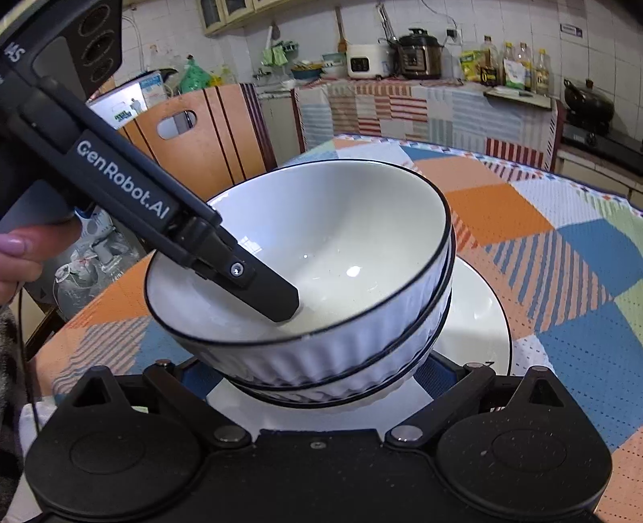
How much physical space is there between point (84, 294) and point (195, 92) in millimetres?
1190

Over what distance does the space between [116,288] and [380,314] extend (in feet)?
1.376

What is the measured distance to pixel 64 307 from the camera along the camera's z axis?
3.715ft

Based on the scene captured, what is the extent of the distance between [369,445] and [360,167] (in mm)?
124

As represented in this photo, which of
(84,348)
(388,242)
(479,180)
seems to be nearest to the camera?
(388,242)

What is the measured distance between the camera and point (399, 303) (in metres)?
0.072

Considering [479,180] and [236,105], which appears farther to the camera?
[236,105]

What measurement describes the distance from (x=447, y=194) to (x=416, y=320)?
0.346 m

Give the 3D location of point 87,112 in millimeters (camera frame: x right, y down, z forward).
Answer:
(-65, -49, 57)

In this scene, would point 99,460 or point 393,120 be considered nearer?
point 99,460

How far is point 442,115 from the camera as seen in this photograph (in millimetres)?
1003

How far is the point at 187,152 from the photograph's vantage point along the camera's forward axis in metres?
0.576

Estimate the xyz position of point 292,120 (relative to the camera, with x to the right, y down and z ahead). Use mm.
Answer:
(-128, -927, 1558)

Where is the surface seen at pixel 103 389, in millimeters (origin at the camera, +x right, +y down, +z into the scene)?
(-60, 31, 67)

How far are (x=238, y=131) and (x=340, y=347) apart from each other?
0.684 m

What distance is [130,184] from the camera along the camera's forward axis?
0.071m

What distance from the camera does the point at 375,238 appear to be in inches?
5.62

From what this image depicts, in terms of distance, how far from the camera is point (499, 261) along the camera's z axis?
0.259 metres

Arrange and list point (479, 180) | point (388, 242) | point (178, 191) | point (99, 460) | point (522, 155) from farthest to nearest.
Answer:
point (522, 155)
point (479, 180)
point (388, 242)
point (178, 191)
point (99, 460)

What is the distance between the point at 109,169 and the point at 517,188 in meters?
0.462

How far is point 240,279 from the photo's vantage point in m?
0.105

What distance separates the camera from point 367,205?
0.470ft

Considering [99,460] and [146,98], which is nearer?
[99,460]
